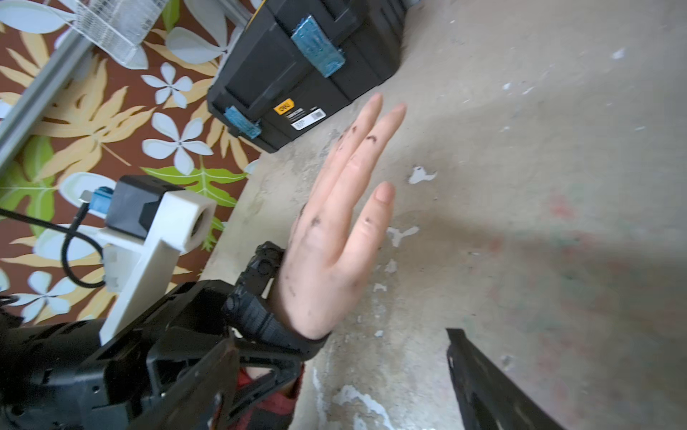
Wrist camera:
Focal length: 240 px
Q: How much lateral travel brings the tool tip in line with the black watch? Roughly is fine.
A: Roughly 0.06 m to the left.
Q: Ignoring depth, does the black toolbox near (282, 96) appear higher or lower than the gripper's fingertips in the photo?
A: In the photo, the black toolbox near (282, 96) appears higher than the gripper's fingertips.
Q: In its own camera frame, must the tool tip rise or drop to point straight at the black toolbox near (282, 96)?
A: It has to go up to point at the black toolbox.
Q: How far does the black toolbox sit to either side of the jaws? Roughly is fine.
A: Roughly 0.11 m to the left.
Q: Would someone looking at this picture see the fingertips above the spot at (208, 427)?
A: Yes.
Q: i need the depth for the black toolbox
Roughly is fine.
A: 0.45 m.
